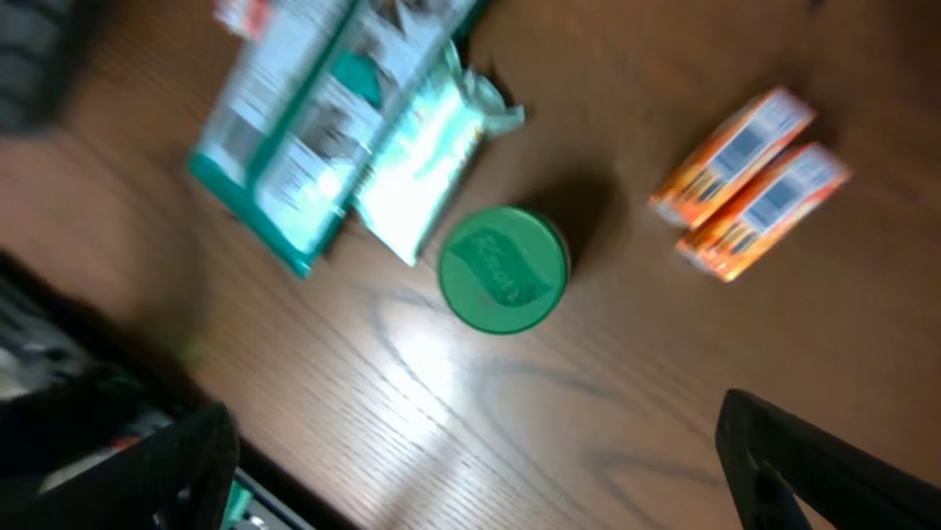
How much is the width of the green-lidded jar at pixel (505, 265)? 6.3 cm.
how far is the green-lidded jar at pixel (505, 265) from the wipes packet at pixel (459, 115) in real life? 10.8 cm.
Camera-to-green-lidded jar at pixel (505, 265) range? 23.8 cm.
